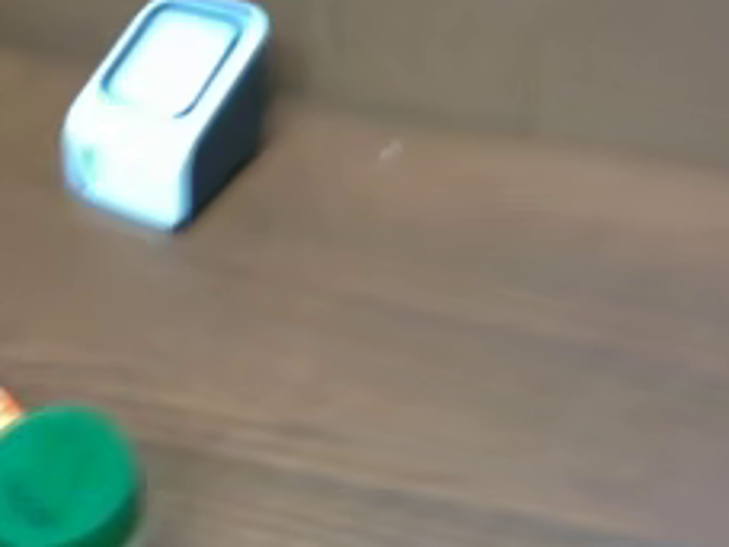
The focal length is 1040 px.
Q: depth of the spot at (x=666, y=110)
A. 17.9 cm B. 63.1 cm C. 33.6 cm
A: B
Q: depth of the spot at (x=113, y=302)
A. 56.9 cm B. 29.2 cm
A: A
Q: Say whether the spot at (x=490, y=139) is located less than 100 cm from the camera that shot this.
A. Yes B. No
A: A
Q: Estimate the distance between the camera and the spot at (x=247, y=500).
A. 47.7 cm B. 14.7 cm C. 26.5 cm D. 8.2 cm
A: A
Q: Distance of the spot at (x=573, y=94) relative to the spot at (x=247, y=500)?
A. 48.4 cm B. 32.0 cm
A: B
